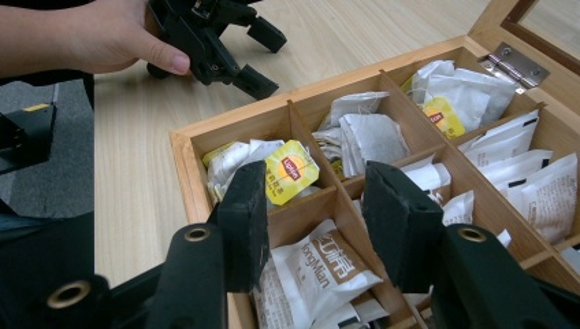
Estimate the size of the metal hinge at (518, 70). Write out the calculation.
True size: about 3.6 cm
Edges: (493, 53), (537, 84)
Size in pixels = sqrt((537 - 493)^2 + (84 - 53)^2) = 54 px
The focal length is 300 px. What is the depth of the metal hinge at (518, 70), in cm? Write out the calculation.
Depth = focal length * true size / size in pixels = 300 * 3.6 / 54 = 20.0 cm
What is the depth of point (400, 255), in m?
0.074
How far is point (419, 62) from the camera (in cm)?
21.3
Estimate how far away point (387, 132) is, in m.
0.188
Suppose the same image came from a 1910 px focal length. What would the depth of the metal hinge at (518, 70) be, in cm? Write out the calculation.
Depth = focal length * true size / size in pixels = 1910 * 3.6 / 54 = 127.3 cm
